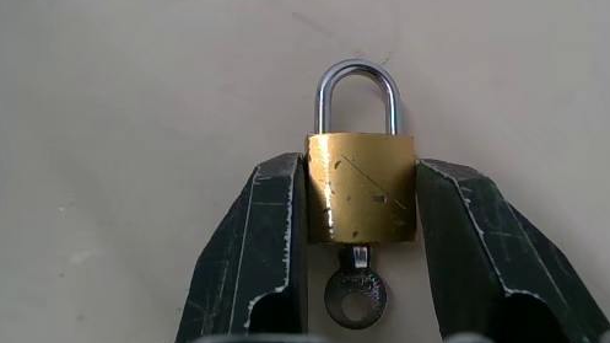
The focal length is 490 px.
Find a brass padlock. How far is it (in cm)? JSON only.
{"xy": [360, 173], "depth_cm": 9.8}
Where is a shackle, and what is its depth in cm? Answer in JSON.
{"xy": [344, 69], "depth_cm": 11.3}
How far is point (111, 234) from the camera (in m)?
0.107
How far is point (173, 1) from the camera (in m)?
0.128
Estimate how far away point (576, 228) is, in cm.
11.0
